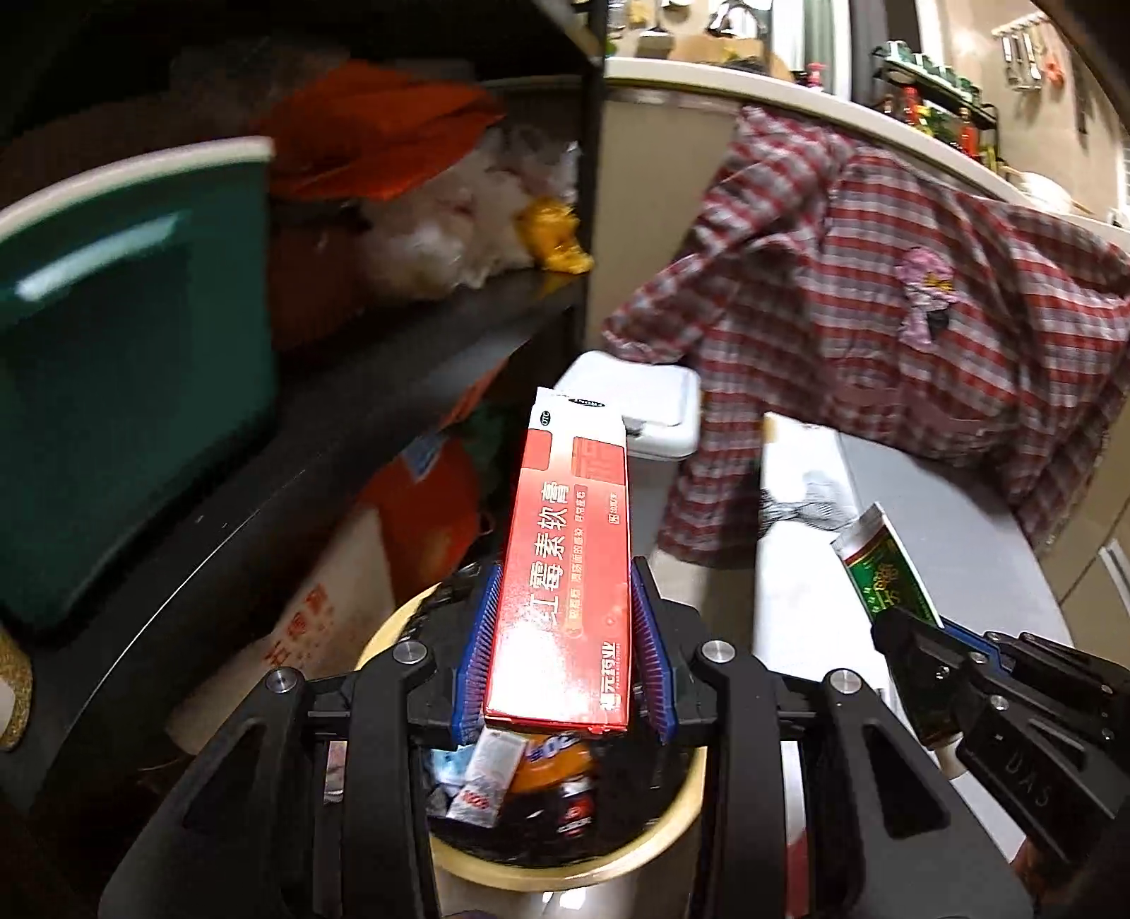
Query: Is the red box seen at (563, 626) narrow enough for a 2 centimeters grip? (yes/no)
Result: No
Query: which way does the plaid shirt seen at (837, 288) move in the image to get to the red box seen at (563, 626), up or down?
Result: Down
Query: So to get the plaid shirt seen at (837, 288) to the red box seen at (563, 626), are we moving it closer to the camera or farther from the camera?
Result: Closer
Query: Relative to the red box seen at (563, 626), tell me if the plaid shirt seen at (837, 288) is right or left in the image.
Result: Right
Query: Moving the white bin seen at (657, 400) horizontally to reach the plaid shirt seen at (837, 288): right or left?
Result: Right
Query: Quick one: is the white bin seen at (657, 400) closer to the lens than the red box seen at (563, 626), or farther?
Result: Farther
